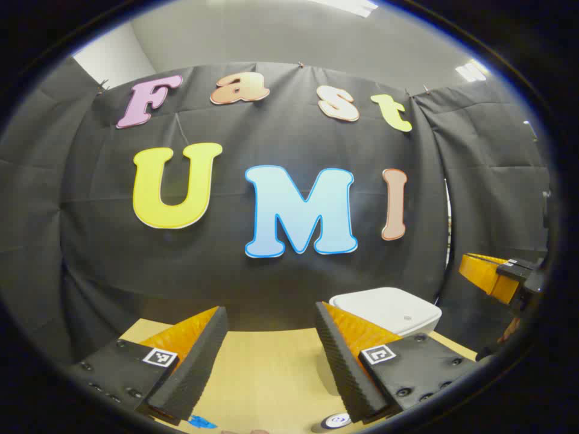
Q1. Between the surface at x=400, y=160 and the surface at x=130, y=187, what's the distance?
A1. 92.4cm

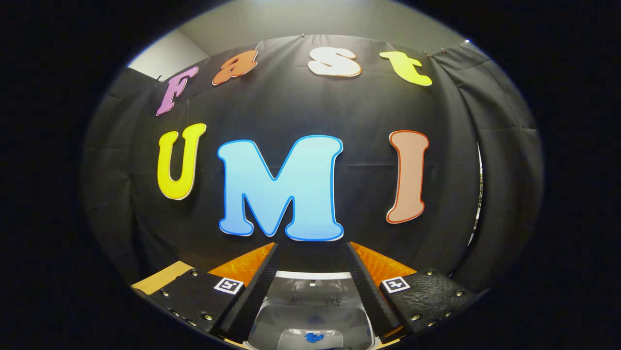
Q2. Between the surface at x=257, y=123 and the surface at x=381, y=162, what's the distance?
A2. 35.2cm

